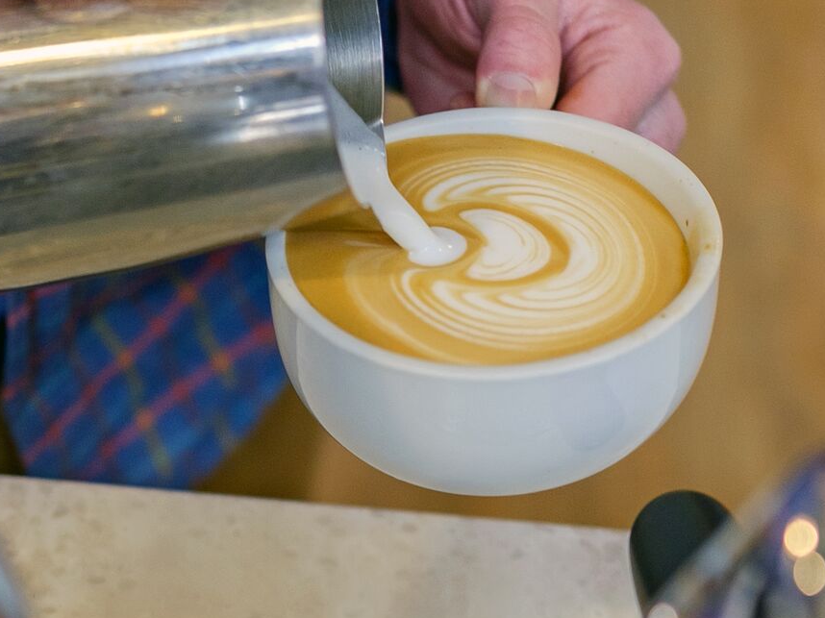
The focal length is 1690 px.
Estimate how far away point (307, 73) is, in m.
0.38
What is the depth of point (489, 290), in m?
0.44
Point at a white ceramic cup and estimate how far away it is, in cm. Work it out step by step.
Location: (525, 395)
Edges: (334, 436), (720, 245)
Span in the image = sqrt((720 - 334)^2 + (436 - 245)^2) = 431 px
Actual span: about 10.3 cm
Depth = focal length * actual span / span in the image = 1690 * 10.3 / 431 = 40.4 cm
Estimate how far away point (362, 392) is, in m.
0.40
